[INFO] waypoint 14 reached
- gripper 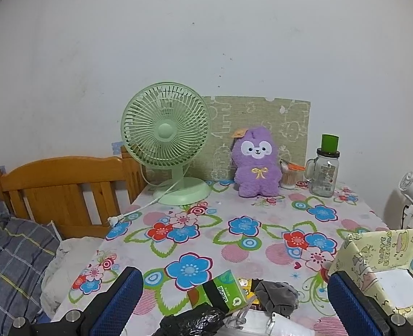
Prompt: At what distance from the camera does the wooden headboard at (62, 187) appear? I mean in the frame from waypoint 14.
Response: 0.791 m

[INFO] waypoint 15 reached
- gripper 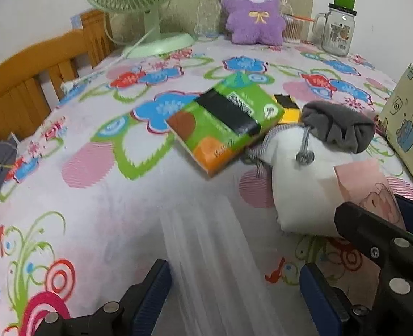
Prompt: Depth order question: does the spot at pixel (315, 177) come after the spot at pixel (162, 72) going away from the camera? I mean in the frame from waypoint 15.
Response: No

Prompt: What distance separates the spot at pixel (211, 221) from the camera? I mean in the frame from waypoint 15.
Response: 0.140 m

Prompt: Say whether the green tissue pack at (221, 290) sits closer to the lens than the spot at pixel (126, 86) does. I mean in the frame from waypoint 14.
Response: Yes

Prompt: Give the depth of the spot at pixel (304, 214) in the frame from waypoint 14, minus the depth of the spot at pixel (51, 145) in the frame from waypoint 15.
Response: 0.293 m

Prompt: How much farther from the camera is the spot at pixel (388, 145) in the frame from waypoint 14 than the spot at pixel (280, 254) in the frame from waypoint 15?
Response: 0.546 m

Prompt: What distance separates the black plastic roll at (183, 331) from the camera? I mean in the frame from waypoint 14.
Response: 0.199 m

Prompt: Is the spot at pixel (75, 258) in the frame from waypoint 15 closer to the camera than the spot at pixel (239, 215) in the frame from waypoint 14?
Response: Yes

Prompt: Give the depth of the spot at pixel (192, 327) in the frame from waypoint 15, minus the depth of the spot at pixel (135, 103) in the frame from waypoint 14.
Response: -0.398 m

